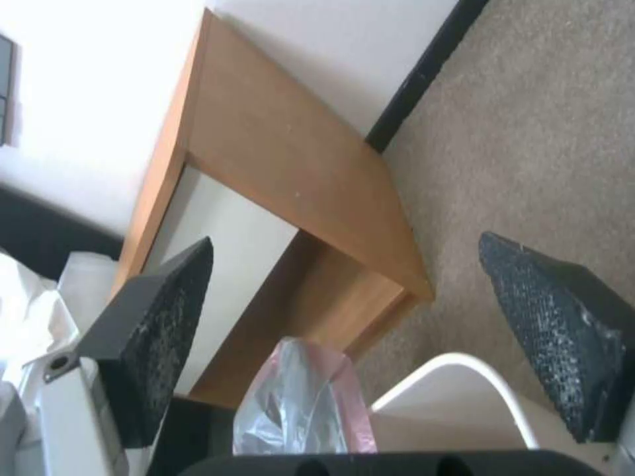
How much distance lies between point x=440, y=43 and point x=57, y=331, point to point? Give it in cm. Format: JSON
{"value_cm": 84.8}
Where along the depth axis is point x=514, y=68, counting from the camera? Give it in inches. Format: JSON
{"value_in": 21.7}
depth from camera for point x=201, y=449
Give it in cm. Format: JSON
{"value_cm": 69.2}
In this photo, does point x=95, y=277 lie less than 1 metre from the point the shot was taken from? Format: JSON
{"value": true}
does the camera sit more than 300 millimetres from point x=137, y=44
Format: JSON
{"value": true}
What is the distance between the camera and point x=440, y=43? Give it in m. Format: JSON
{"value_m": 0.657}
